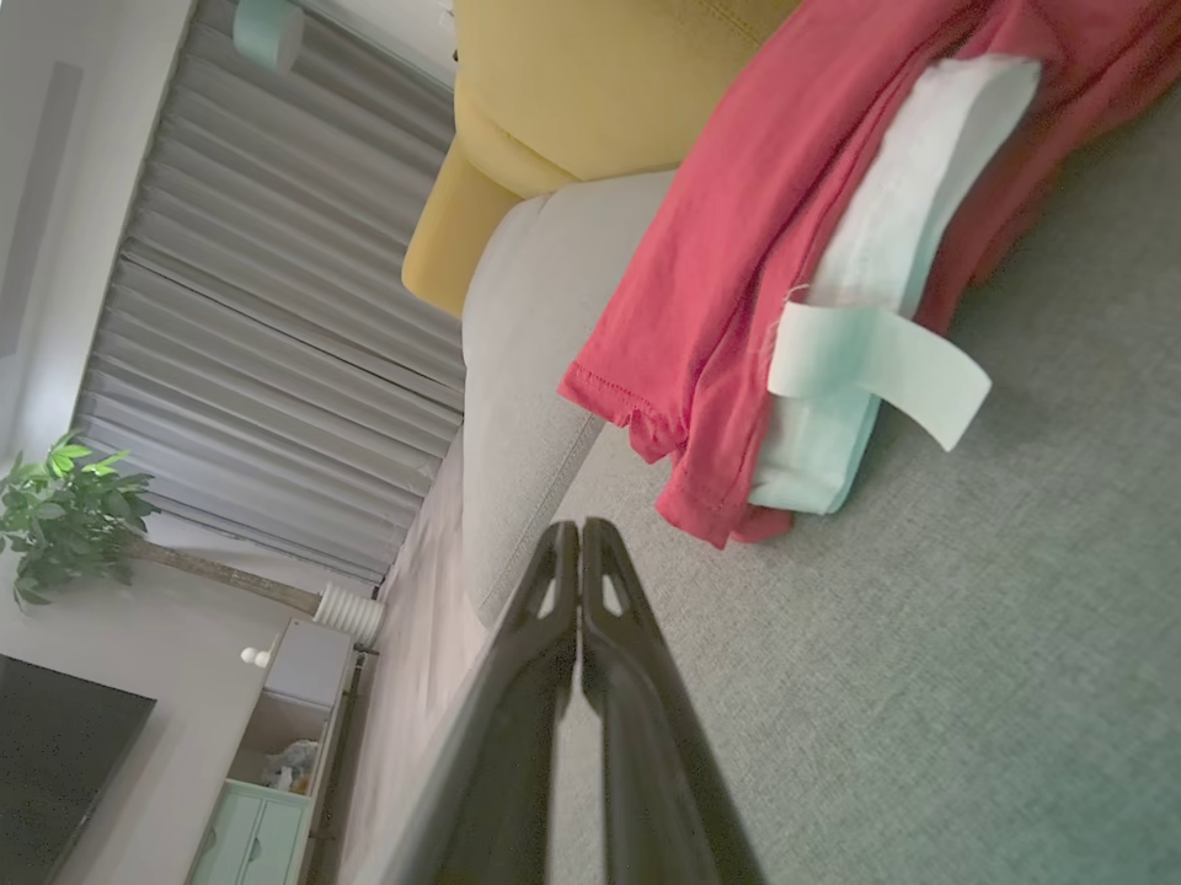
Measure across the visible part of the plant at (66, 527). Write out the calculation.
Actual size ≈ 72.2 cm
Endpoints: (38, 603), (91, 461)
Size in pixels = √((91 - 38)² + (603 - 461)²) = 152 px
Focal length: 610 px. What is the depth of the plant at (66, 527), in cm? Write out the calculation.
Depth = focal length · actual size / size in pixels = 610 · 72.2 / 152 = 289.8 cm
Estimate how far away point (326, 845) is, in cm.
247.5
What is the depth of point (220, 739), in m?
2.667
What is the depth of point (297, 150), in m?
3.110
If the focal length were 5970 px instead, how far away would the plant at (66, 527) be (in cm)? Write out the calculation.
Depth = focal length · actual size / size in pixels = 5970 · 72.2 / 152 = 2835.8 cm
